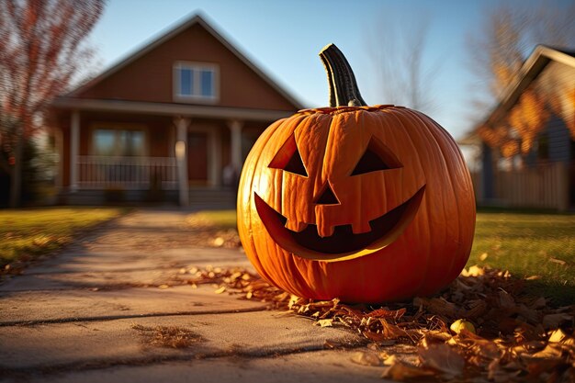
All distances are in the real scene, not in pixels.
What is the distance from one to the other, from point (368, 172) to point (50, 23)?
8.50 metres

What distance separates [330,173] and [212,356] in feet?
3.47

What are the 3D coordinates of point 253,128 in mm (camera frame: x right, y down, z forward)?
(-1386, -2621, 18484)

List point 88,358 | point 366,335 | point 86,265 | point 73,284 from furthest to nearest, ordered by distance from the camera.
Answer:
point 86,265 > point 73,284 > point 366,335 > point 88,358

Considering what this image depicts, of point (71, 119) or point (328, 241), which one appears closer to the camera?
point (328, 241)

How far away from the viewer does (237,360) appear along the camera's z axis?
5.57 ft

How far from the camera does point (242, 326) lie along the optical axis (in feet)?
7.09

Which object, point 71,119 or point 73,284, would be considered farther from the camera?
point 71,119

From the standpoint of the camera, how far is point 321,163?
2.35 meters

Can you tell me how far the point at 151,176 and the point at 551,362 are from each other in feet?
46.6

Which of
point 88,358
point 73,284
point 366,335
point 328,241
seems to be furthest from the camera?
point 73,284

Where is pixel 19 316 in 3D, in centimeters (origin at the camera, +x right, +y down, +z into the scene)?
(-134, 62, 224)

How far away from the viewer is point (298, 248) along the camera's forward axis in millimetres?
2477

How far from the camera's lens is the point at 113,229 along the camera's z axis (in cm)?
705

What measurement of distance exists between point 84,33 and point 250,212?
27.6 feet

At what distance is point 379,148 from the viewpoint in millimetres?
2379

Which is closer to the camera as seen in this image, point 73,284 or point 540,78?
point 73,284

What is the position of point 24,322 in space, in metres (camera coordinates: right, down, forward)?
(-1.25, 0.63, 2.13)

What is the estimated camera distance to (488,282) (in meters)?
2.88

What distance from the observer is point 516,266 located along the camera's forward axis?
315cm

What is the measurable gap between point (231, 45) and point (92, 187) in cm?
717

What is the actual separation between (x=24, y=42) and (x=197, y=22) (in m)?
9.68

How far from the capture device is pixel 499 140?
15.0 meters
